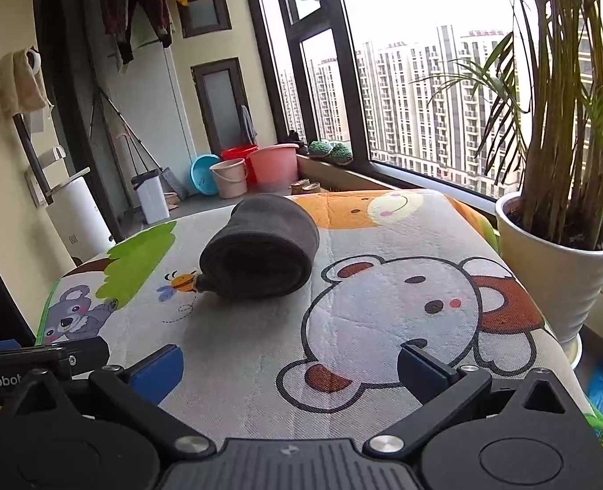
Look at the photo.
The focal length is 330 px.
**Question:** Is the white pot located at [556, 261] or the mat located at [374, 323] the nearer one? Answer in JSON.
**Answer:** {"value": "mat"}

